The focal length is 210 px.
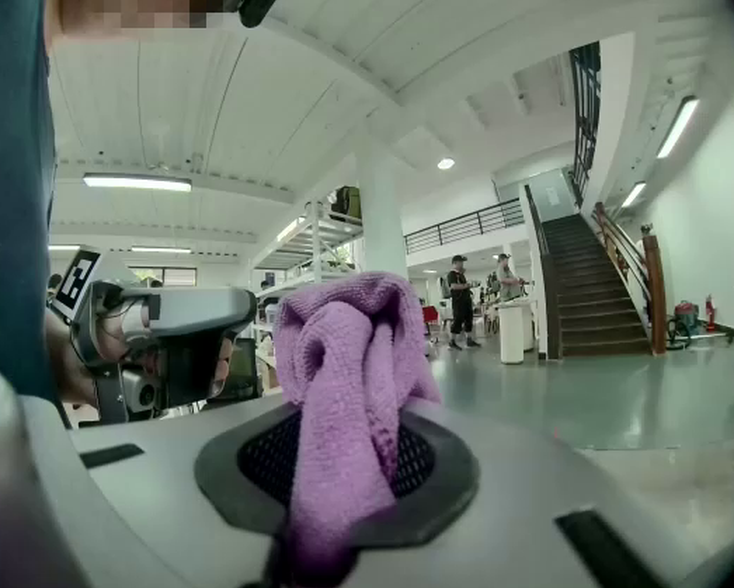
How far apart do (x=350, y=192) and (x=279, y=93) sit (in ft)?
3.460

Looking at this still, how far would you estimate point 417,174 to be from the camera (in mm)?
7905

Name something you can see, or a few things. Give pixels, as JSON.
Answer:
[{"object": "cloth", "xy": [343, 355]}]

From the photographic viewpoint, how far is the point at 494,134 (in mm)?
5552

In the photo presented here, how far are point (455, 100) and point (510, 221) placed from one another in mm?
6499

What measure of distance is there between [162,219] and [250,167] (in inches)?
91.80

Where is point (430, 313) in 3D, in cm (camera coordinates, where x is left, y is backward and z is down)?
(-162.6, -538.8, 50.8)

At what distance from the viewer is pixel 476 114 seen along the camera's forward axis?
481.5 centimetres

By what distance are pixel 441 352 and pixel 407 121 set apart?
131.78 inches

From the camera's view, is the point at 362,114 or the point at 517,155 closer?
the point at 362,114

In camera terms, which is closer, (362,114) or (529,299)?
(362,114)

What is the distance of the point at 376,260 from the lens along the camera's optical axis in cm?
166.0

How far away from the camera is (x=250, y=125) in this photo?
1484mm

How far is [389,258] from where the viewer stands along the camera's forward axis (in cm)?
162.7

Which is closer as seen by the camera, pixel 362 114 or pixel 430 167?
pixel 362 114

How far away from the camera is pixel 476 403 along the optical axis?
1630mm

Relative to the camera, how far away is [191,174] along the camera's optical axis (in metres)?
1.852

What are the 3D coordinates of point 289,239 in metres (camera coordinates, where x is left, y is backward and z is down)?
(0.692, -1.795, -0.494)
